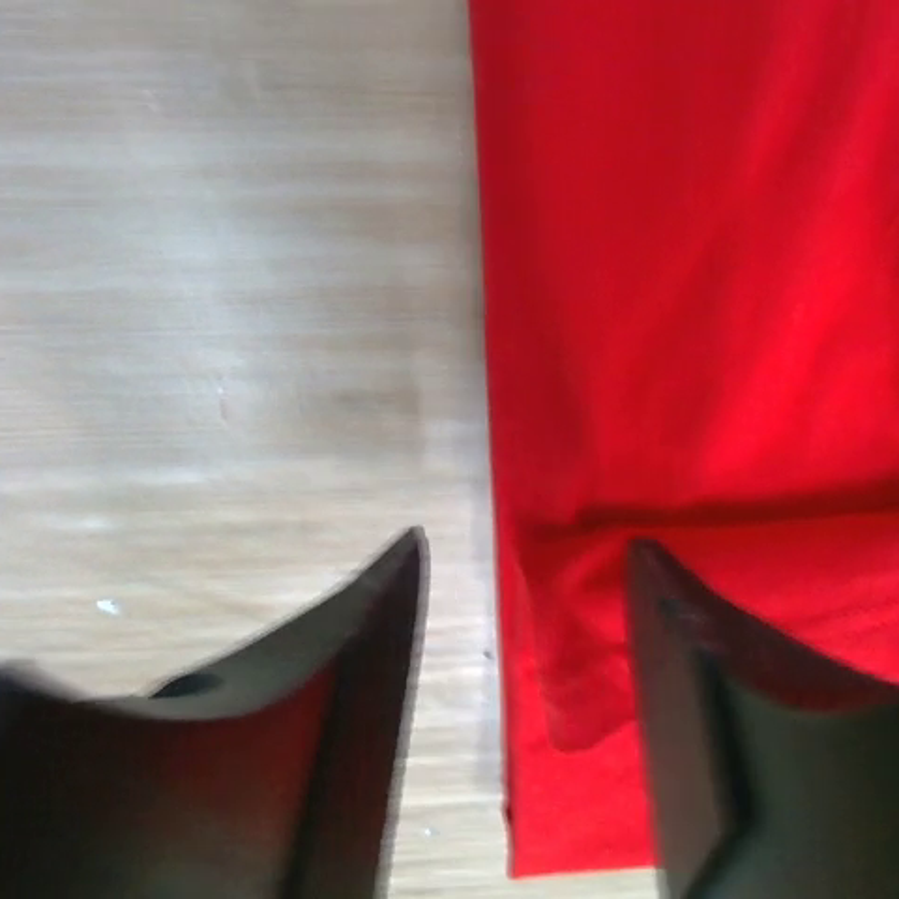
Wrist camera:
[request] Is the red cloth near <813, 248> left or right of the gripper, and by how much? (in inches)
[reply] right: 2.1
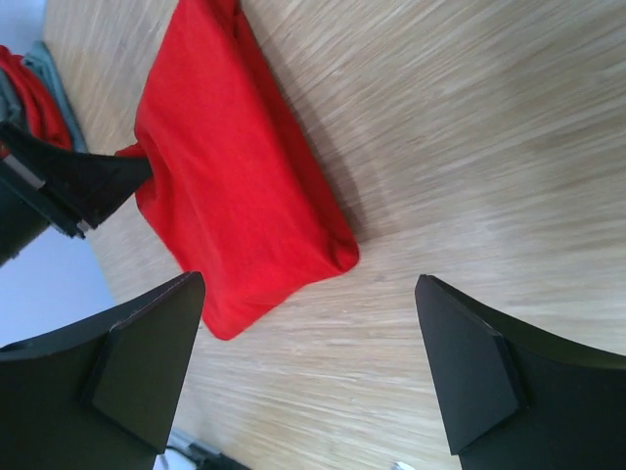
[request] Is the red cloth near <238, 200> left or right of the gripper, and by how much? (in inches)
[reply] left: 2.0
